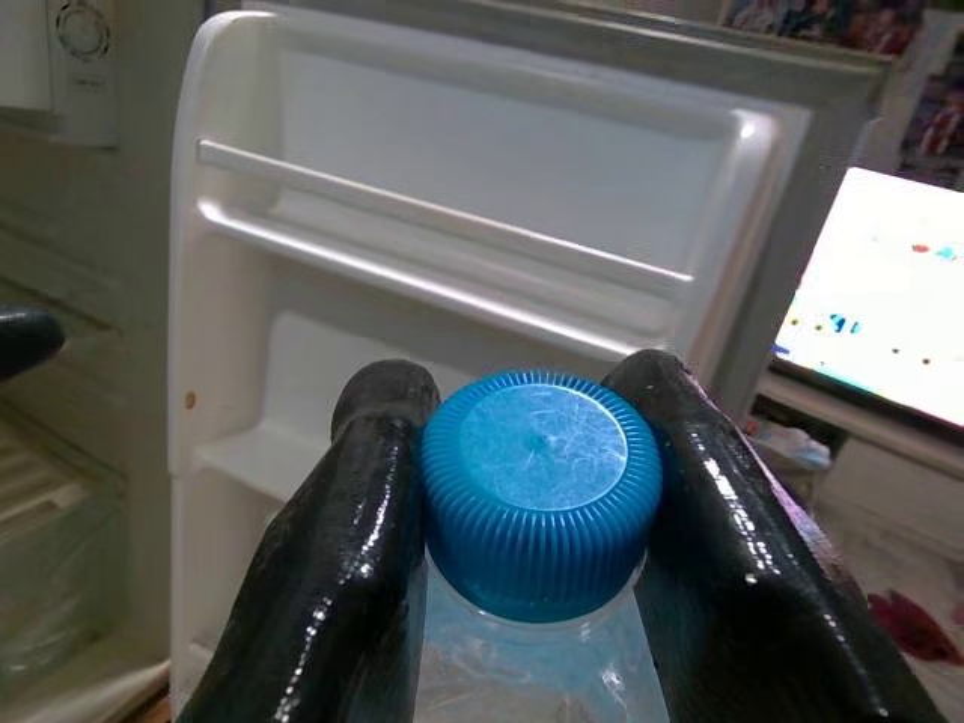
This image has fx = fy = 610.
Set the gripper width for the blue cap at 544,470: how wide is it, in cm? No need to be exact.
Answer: Approximately 3 cm.
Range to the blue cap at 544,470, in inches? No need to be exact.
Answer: Approximately 3 in.
